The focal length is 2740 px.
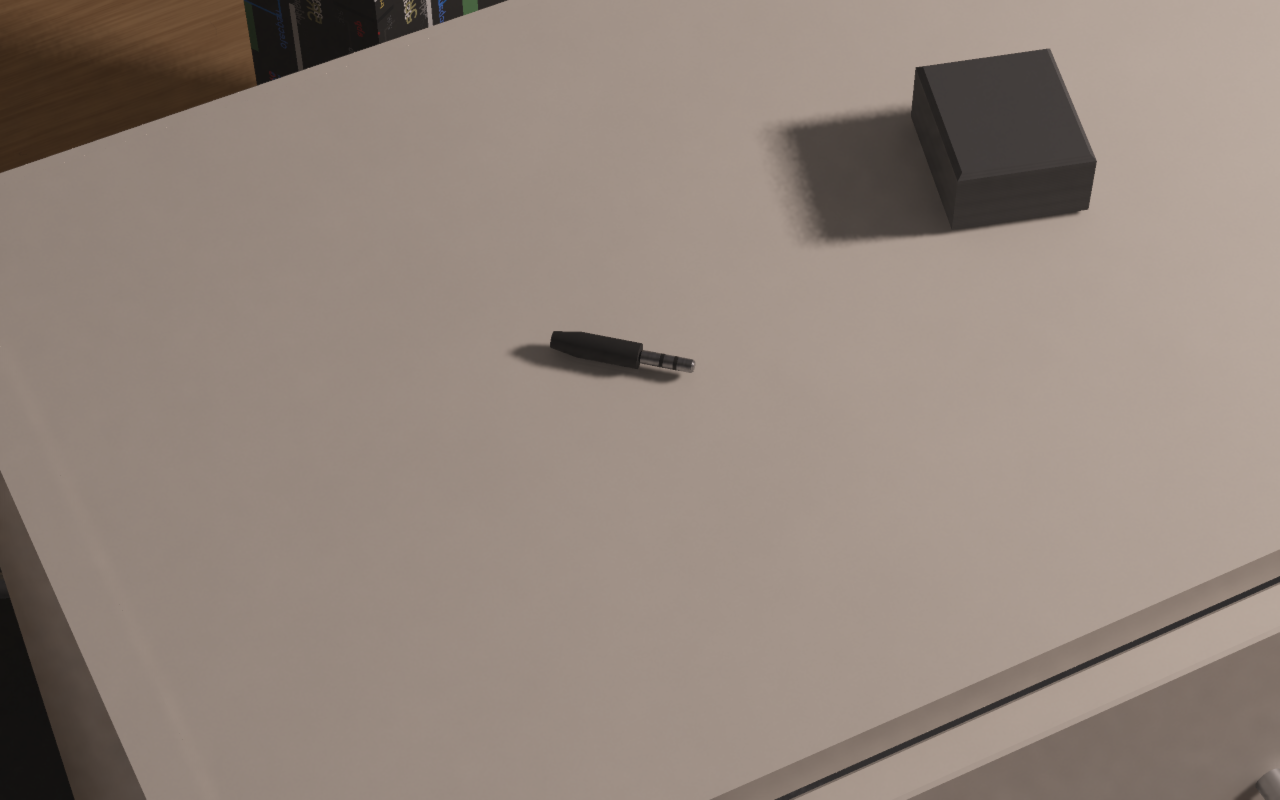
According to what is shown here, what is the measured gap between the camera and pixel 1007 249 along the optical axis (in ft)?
2.327

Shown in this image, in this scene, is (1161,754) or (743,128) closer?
(1161,754)

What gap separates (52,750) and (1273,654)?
52.6 cm

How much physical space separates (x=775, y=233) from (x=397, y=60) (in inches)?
4.77

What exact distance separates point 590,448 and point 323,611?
7.8 cm

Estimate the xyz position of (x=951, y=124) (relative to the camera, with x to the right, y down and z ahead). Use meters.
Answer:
(0.080, -0.071, 0.708)

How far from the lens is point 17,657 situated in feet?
3.451

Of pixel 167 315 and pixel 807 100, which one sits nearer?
pixel 167 315

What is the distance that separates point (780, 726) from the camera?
61.8 centimetres

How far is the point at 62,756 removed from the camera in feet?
2.992

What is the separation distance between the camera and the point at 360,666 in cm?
62.9

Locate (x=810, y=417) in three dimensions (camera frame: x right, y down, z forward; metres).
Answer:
(0.042, 0.004, 0.674)

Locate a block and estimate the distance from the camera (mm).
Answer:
(1002,138), 705 mm

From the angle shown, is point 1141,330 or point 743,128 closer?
point 1141,330

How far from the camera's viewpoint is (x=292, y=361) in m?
0.687

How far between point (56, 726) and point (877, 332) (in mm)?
330

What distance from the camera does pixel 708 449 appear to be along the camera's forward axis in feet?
2.192

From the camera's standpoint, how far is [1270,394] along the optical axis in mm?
678
